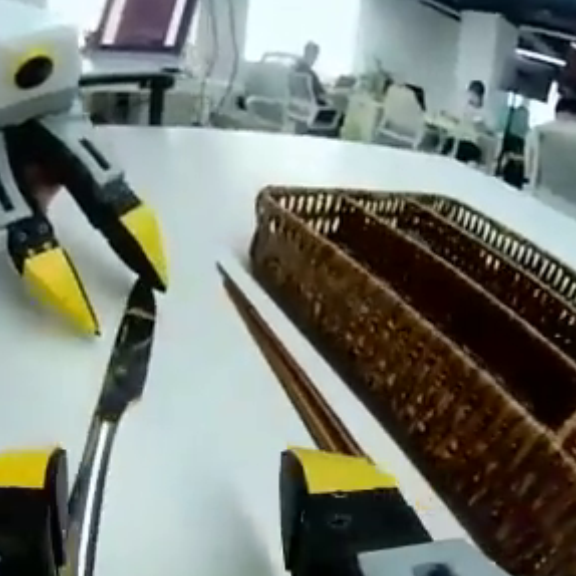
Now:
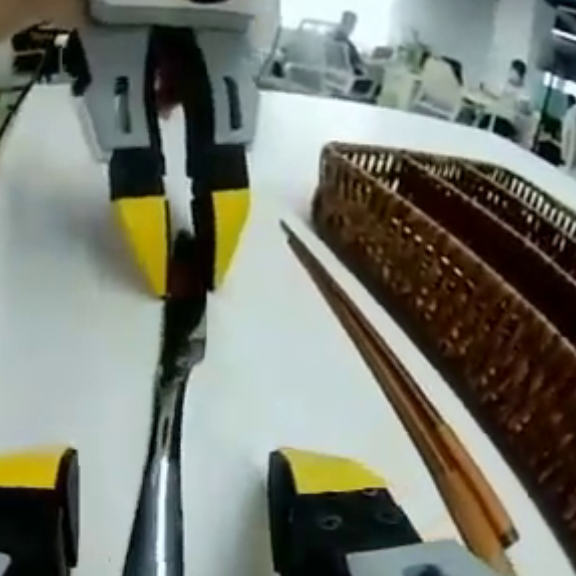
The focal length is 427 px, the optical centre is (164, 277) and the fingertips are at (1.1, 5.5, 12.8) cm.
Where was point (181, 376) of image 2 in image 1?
[115, 409]
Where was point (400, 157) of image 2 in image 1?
[338, 196]
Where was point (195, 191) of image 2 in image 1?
[108, 237]
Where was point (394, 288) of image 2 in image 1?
[325, 324]
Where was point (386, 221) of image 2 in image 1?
[313, 263]
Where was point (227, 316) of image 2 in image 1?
[164, 354]
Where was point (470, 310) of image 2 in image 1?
[393, 345]
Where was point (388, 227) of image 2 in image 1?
[315, 268]
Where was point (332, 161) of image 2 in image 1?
[265, 206]
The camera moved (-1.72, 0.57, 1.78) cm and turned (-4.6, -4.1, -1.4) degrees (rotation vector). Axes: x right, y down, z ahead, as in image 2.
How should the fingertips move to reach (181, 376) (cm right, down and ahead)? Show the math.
Match in image 1: (115, 409)
Lens distortion: too large to triangulate
Depth by eye ≈ 16.0 cm
Right of the camera = (x − centre x) × depth / focal length = (181 − 164) × 16.0 / 427 = 0.6 cm
Down from the camera = (y − centre y) × depth / focal length = (376 − 277) × 16.0 / 427 = 3.7 cm
From the fingertips = (right, down, depth) − fingertips = (0.6, 3.7, 16.0) − (1.1, 5.5, 12.8) = (-0.5, -1.8, 3.2) cm
Between the fingers? no
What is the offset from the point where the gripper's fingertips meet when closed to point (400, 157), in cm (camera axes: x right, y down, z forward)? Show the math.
Match in image 1: (338, 196)
Lens distortion: too large to triangulate
Depth by eye ≈ 27.6 cm
Right of the camera ≈ 17.6 cm
Down from the camera ≈ -9.0 cm
From the fingertips = (right, down, depth) − fingertips = (17.6, -9.0, 27.6) − (1.1, 5.5, 12.8) = (16.5, -14.5, 14.8) cm
Between the fingers? no
